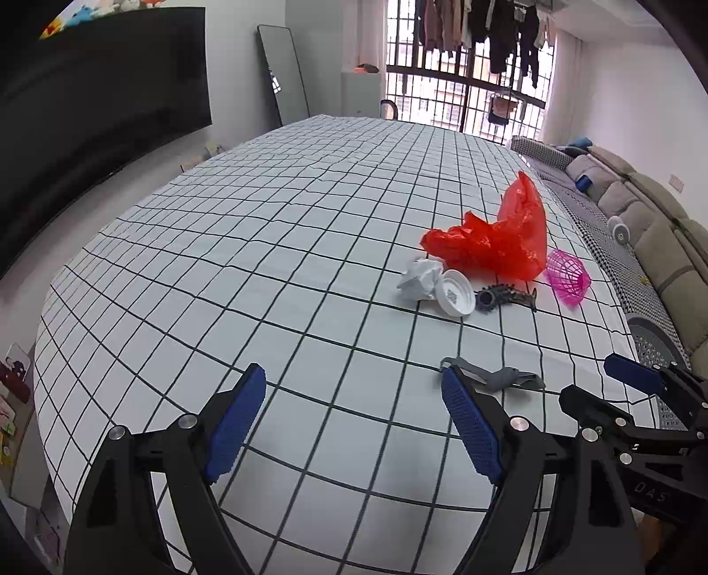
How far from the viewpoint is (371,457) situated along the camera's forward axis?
0.465ft

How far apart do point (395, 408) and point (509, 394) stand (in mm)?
88

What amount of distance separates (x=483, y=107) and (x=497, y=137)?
0.49 m

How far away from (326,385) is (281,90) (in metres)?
2.32

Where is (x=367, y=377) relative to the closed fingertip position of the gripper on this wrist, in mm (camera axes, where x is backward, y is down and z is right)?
(-50, 21, 9)

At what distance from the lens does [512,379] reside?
0.16 metres

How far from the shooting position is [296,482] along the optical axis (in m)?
0.13

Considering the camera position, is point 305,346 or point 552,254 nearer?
point 305,346

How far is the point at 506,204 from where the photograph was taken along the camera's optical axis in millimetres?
241

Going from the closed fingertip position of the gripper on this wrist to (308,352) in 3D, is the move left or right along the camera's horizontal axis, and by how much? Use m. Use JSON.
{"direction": "left", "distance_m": 0.033}

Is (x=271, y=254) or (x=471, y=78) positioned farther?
(x=471, y=78)

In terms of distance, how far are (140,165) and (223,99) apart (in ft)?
2.49

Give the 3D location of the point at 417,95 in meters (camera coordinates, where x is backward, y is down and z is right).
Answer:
(-3.020, -2.846, 0.901)

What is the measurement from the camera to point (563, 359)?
7.32 inches

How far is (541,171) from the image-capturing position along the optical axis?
5.581ft

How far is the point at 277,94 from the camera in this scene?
5.302 ft

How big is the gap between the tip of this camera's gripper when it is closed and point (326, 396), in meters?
0.05

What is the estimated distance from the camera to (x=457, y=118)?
10.124 ft

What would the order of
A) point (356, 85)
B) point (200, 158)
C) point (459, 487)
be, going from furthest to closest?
point (356, 85) > point (200, 158) > point (459, 487)

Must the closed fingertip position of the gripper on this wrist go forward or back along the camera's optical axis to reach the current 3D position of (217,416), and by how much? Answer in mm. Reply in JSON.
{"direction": "back", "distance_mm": 56}

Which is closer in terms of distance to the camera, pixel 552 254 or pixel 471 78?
pixel 552 254

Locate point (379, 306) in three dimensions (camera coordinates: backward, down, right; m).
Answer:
(-0.226, 0.009, 0.021)

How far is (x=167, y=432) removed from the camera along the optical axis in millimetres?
61

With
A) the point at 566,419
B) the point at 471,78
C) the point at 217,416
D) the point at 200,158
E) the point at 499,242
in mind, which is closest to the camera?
the point at 217,416

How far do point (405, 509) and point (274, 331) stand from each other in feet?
0.52

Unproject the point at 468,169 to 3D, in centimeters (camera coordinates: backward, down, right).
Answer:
(-50.8, -27.4, 24.8)

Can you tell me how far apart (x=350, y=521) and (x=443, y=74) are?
4241 millimetres
